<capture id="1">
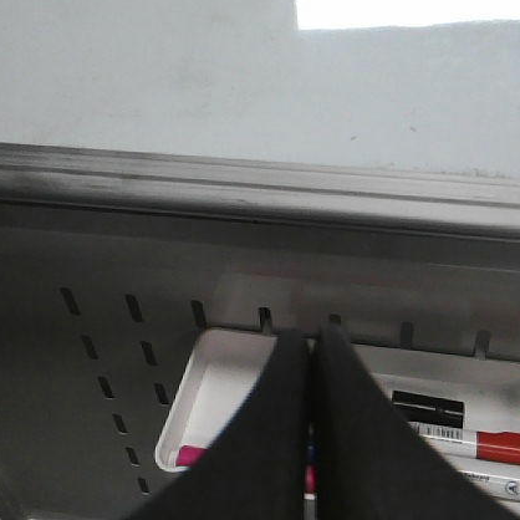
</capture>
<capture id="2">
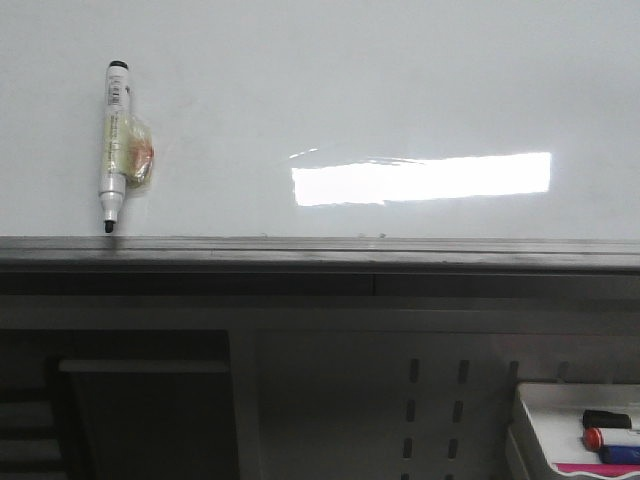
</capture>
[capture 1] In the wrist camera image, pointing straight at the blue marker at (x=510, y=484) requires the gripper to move down.
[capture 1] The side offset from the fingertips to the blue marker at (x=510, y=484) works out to 0.095 meters right.
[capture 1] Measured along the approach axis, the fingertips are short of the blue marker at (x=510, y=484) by 0.130 meters.
